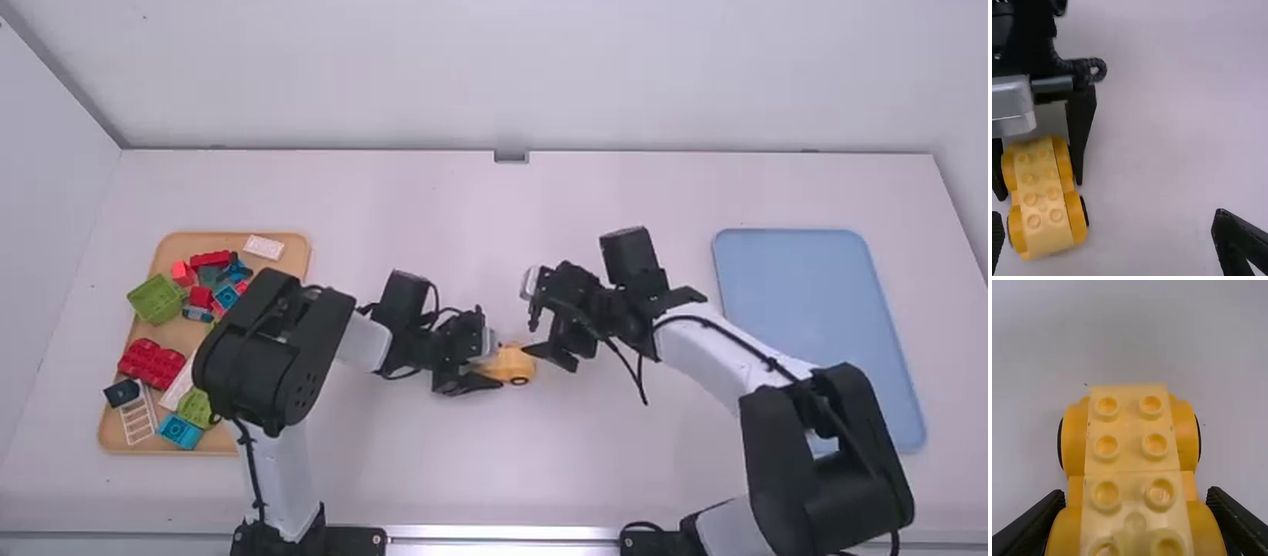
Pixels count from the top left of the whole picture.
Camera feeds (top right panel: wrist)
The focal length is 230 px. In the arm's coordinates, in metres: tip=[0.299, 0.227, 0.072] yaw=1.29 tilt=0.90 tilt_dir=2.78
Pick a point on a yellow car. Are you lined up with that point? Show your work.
Yellow car: at (1040, 195)
Spot straight below the gripper: (1094, 235)
Offset right in the picture ≈ -0.042 m
Offset up in the picture ≈ 0.024 m
Picture right, in the arm's axes = (cos(yaw), sin(yaw)) = (cos(1.29), sin(1.29)) = (0.277, 0.961)
Picture up, in the arm's axes = (-sin(yaw), cos(yaw)) = (-0.961, 0.277)
Move = offset right * picture right + offset up * picture up = -0.042 * (0.277, 0.961) + 0.024 * (-0.961, 0.277) = (-0.035, -0.034) m
New position = tip + move = (0.299, 0.227) + (-0.035, -0.034) = (0.264, 0.193) m
Distance to move = sqrt((-0.035)^2 + (-0.034)^2) = 0.049 m
Lined up (within 0.02 m)? 0.049 >= 0.02, so no
